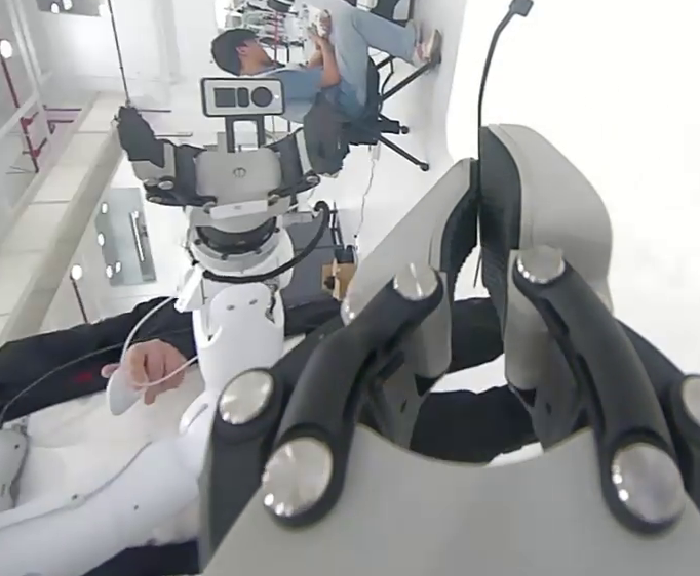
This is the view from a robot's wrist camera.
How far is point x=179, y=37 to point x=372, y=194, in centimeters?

Around 369.5 centimeters.

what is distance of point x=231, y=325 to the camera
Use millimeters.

Somewhere near 552 millimeters.

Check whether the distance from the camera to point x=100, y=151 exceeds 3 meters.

yes

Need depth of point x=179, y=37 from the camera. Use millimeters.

I'd say 5809 millimeters.

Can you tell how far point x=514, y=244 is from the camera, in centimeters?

Looks like 9.6 centimeters.

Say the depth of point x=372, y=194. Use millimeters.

Around 4070 millimeters.

